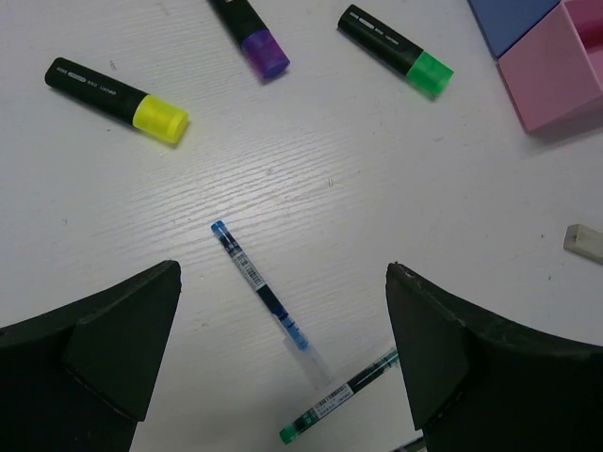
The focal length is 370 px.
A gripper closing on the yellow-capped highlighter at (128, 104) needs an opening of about 2.5 centimetres.
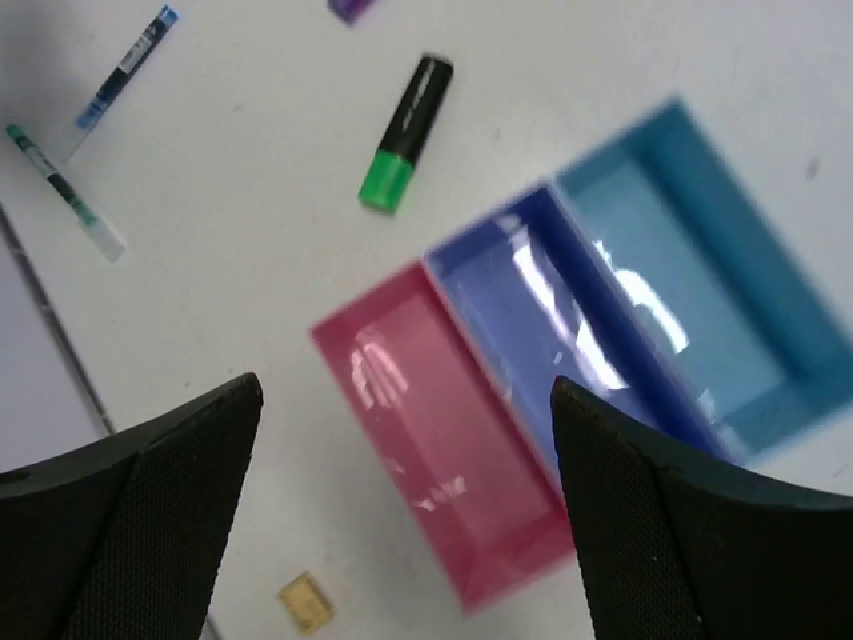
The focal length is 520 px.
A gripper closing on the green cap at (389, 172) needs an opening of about 2.6 centimetres.
